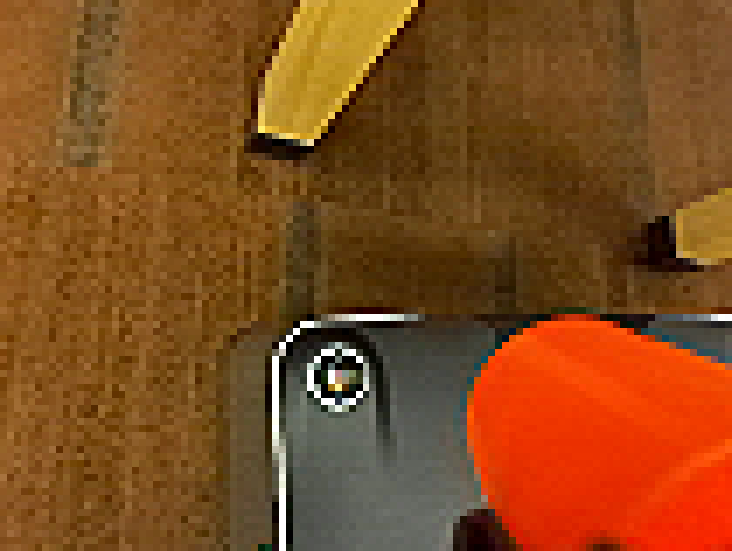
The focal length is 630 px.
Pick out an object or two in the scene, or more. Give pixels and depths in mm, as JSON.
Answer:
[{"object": "orange bowl", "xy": [686, 449], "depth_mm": 112}]

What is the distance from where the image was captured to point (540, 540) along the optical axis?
127 mm

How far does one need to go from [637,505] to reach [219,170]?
31.67 inches

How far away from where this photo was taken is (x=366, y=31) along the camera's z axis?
59.2cm

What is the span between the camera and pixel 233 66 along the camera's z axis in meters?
0.893

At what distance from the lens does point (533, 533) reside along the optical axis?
13.0 centimetres

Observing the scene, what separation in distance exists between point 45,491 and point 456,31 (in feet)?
2.902

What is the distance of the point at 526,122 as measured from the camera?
3.472 ft

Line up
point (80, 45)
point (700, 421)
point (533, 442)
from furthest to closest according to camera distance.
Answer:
1. point (80, 45)
2. point (533, 442)
3. point (700, 421)

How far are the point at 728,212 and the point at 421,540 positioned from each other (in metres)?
0.696

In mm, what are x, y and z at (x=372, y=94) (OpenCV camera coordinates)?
(11, -278, 965)

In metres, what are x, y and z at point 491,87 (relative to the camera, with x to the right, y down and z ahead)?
(0.211, -0.317, 1.049)

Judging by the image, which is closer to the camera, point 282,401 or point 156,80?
point 282,401

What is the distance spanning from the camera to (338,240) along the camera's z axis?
88.7 centimetres

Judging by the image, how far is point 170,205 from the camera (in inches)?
32.38

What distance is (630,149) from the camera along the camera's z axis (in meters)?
1.127

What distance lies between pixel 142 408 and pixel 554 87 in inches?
33.04

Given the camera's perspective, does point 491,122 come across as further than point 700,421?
Yes
